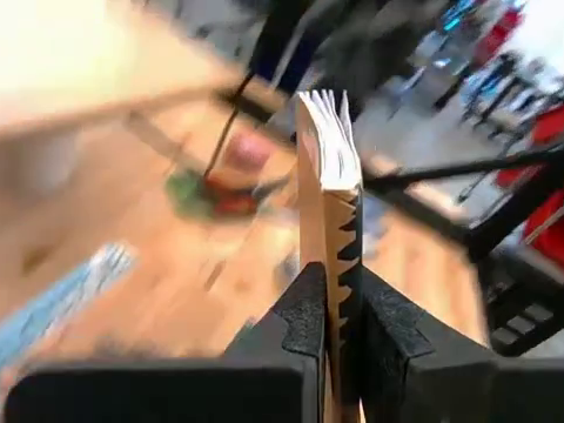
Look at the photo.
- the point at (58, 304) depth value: 31.5 centimetres
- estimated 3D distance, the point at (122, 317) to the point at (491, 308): 68.4 centimetres
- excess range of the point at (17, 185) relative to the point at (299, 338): 31.1 centimetres
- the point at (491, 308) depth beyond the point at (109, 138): 23.3 centimetres
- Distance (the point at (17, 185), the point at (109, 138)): 13.9 centimetres
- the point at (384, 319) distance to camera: 7.0 centimetres
